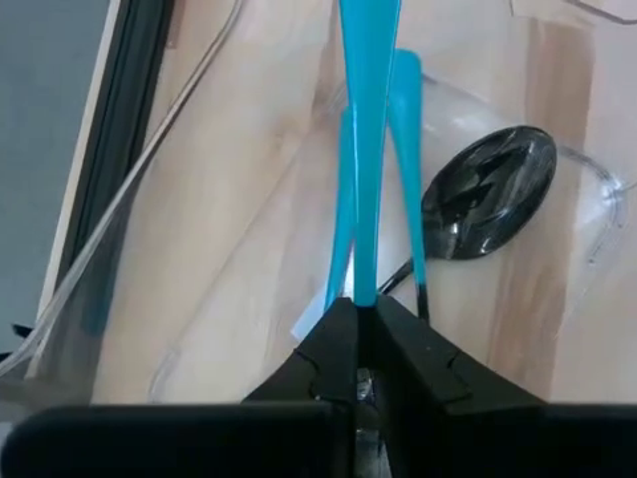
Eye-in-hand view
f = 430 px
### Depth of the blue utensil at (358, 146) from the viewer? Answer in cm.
9.9 cm

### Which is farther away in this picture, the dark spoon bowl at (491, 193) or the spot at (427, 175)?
the spot at (427, 175)

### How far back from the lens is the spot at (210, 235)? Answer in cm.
22.7 cm

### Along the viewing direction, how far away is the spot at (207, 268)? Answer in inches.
8.8 in

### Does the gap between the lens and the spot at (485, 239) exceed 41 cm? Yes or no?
no

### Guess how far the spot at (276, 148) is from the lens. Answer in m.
0.224 m

